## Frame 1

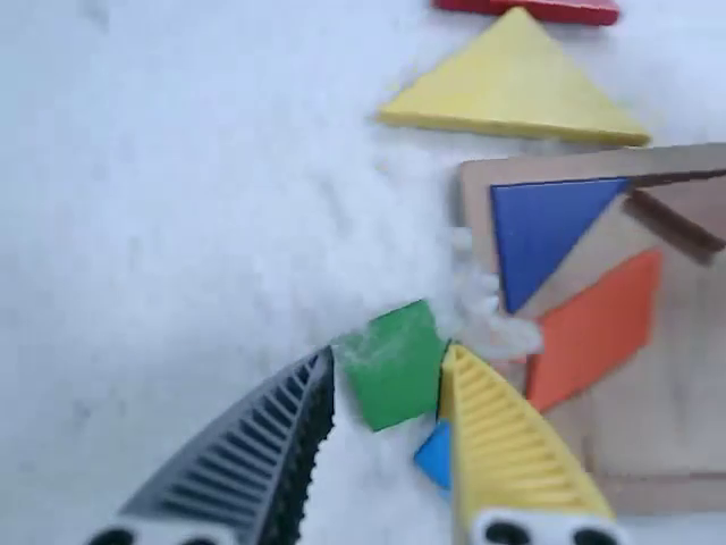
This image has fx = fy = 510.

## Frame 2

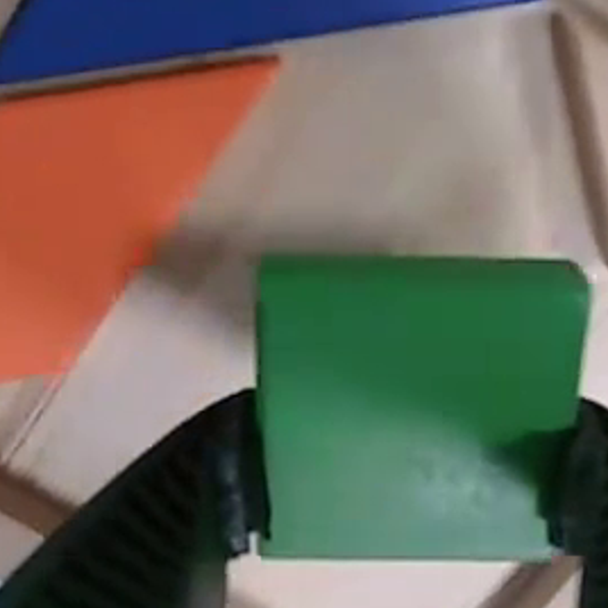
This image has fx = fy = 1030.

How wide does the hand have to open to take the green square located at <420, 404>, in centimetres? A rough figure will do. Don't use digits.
Four centimetres
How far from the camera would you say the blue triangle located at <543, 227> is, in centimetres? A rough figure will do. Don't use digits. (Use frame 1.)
Seventeen centimetres
